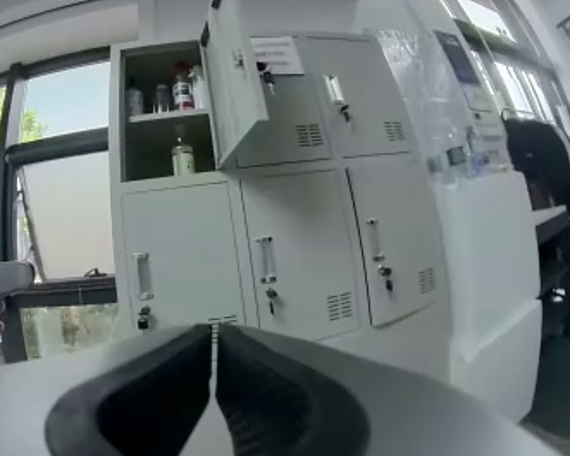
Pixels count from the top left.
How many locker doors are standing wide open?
One door
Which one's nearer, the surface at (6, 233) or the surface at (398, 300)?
The surface at (398, 300).
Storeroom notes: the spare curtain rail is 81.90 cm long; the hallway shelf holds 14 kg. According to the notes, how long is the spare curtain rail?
81.90 cm
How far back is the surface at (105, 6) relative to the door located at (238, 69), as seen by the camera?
18.2 inches.
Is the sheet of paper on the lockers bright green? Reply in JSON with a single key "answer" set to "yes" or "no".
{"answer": "no"}
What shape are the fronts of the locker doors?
Rectangular
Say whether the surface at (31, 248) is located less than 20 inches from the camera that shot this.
No.
